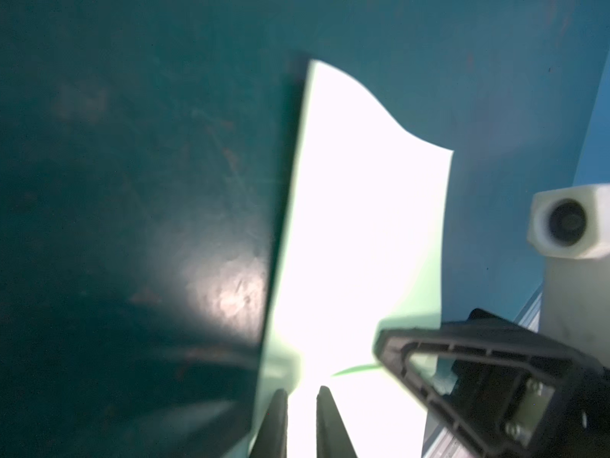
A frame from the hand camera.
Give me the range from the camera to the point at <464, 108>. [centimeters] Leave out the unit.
14.3

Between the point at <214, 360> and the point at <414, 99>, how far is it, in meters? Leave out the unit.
0.122

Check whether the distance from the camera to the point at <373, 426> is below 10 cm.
no

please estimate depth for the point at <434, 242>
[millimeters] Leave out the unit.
148

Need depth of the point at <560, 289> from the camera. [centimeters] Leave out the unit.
13.9

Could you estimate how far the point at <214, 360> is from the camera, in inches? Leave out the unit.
3.0

